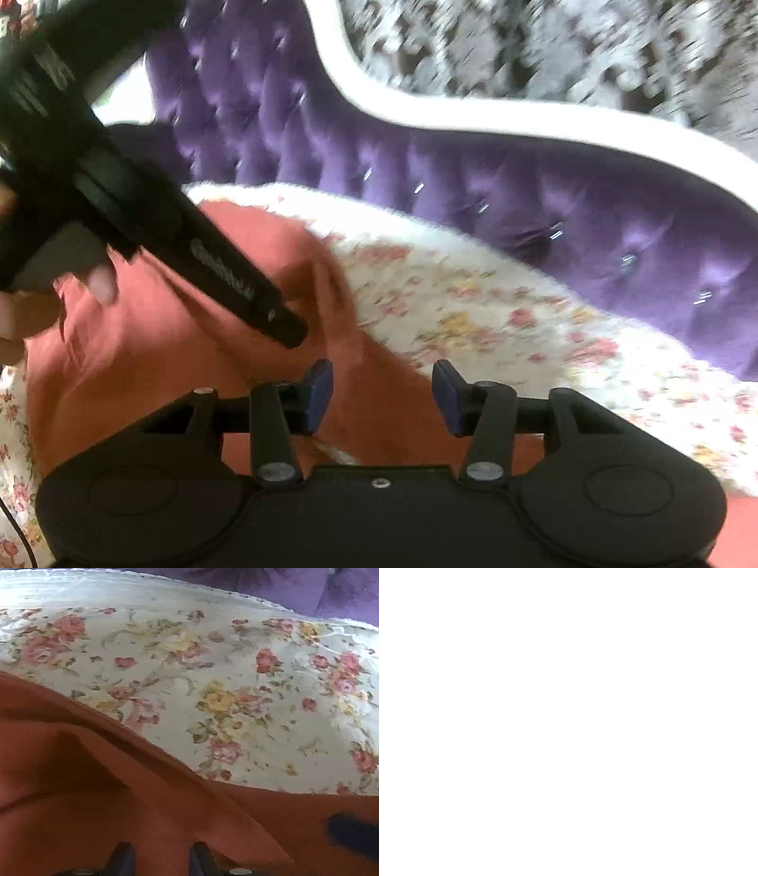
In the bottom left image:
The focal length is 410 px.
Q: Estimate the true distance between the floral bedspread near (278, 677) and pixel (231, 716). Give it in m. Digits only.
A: 0.062
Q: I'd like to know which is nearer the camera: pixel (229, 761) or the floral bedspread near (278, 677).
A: pixel (229, 761)
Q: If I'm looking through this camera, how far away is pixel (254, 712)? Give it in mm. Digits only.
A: 295
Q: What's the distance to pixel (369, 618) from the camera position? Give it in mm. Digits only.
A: 395
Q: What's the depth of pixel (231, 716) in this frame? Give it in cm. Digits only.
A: 28.9
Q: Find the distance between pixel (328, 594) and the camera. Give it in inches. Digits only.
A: 14.9
